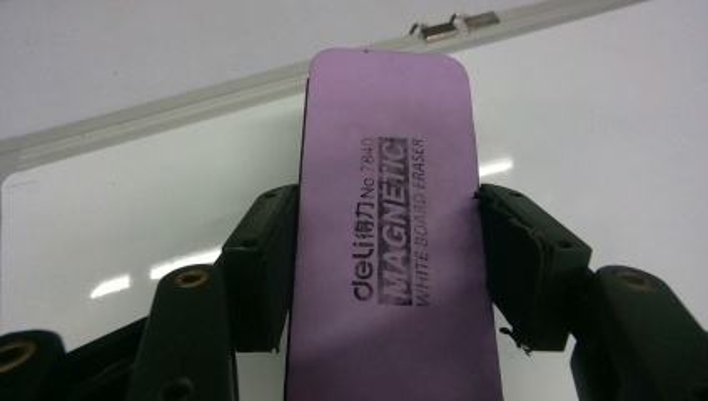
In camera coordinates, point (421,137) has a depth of 9.7 centimetres.
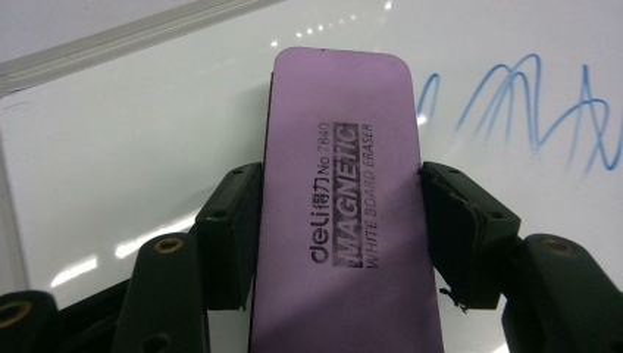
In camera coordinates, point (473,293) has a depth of 7.1 centimetres.
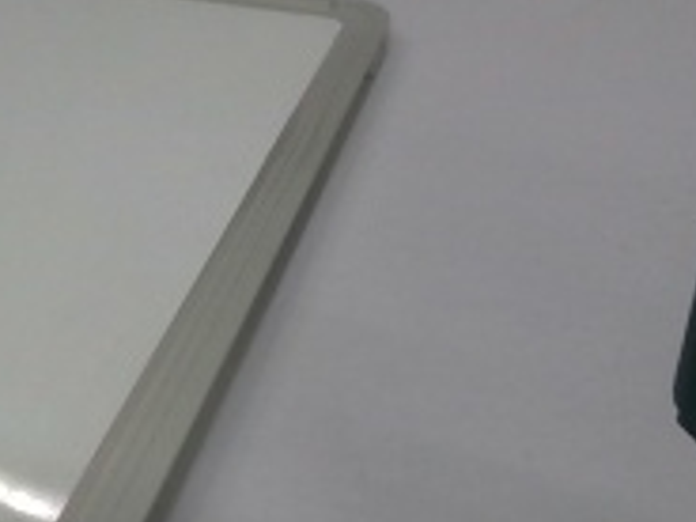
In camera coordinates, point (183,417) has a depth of 18.2 centimetres.
